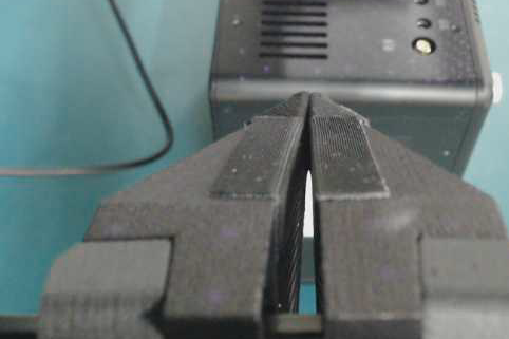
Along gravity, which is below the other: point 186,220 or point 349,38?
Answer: The one that's lower is point 349,38.
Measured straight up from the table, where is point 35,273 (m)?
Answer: Relative to the table, the height of point 35,273 is 0.000 m.
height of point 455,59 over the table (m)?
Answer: Measured up from the table, point 455,59 is at 0.196 m.
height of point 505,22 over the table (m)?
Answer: Relative to the table, the height of point 505,22 is 0.000 m.
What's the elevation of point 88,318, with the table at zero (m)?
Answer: Relative to the table, the height of point 88,318 is 0.351 m.
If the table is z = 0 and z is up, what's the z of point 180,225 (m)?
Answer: Point 180,225 is 0.348 m above the table.
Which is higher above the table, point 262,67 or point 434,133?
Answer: Of point 262,67 and point 434,133, point 262,67 is higher.
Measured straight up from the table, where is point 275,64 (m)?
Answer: Measured up from the table, point 275,64 is at 0.193 m.
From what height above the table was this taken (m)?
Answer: The camera is 0.415 m above the table.
